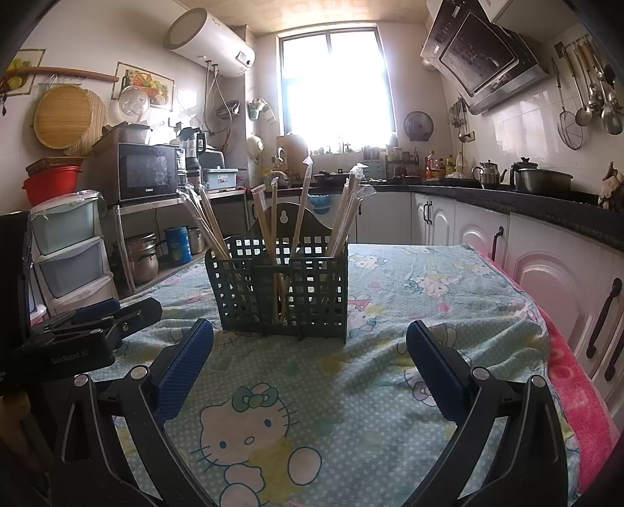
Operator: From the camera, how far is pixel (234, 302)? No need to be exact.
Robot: 0.30 metres
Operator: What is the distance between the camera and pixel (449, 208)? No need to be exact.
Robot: 0.87 metres
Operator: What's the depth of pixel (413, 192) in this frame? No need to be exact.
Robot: 1.51 metres
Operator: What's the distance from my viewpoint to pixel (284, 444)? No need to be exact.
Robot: 0.14 metres
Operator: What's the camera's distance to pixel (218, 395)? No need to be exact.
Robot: 0.19 metres
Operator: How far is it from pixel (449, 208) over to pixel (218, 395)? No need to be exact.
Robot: 1.02 metres
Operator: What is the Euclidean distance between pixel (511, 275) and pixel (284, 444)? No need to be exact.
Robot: 0.58 metres
